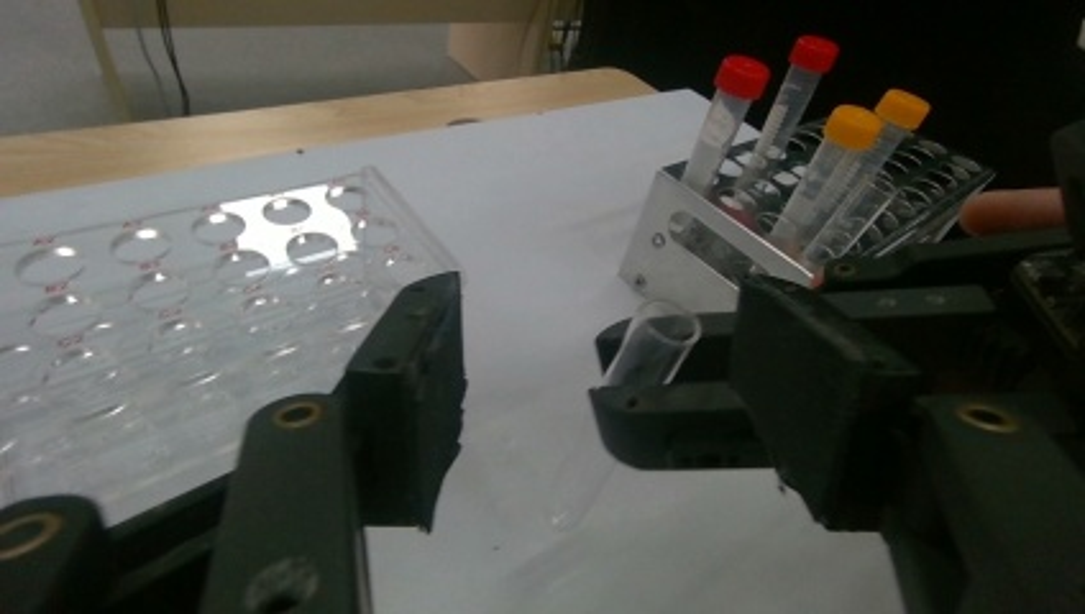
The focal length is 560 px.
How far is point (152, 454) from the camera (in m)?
0.179
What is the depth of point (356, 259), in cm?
19.9
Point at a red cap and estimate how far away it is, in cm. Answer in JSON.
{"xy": [743, 72], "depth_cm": 23.8}
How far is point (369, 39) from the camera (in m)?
2.267
